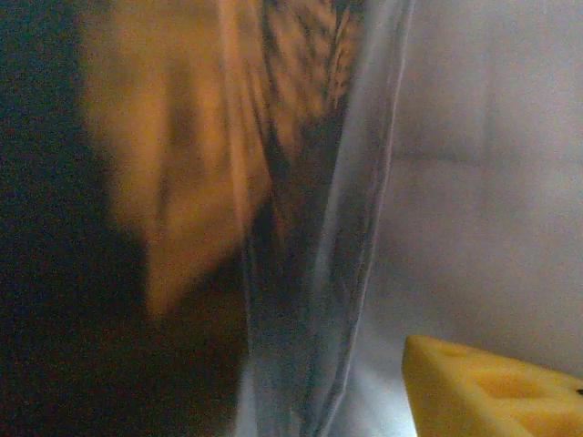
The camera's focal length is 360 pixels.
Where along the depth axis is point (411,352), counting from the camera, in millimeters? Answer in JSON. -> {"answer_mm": 88}
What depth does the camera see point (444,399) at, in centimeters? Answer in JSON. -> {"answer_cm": 7.1}
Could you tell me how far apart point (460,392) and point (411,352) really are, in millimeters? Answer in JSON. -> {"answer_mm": 24}
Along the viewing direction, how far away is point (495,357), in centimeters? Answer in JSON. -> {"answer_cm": 7.6}
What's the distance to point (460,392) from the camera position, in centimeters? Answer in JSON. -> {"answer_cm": 6.4}
